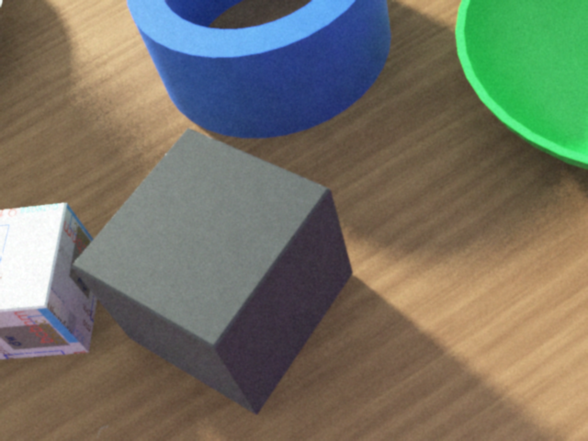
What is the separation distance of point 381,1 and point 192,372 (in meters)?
0.165

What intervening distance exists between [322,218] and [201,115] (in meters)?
0.107

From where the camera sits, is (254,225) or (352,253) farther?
(352,253)

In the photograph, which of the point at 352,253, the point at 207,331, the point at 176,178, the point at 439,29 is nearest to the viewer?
the point at 207,331

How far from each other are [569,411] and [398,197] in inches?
3.95

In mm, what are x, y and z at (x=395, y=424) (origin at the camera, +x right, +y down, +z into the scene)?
(33, 66, 267)

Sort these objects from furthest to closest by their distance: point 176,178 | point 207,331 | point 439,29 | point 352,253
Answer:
point 439,29, point 352,253, point 176,178, point 207,331

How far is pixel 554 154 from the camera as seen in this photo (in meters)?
0.277

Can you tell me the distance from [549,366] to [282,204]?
10.2 centimetres

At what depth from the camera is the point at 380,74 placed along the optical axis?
35.1cm

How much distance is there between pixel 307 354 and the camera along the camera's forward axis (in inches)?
11.28

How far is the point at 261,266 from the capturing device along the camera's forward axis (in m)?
0.245

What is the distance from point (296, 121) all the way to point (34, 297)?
0.412ft

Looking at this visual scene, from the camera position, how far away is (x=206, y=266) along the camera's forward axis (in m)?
0.249

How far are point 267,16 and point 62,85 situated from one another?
10.1cm

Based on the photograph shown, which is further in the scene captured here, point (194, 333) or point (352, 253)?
point (352, 253)

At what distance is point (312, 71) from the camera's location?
1.045 ft

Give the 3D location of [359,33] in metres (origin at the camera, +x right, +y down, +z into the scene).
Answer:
(0.026, -0.073, 0.323)

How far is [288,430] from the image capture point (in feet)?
0.895

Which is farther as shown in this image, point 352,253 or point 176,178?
point 352,253

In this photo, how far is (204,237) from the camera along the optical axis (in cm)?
25.5

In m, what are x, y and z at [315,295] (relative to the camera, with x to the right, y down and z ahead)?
(0.007, 0.025, 0.279)

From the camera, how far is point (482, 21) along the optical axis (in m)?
0.325
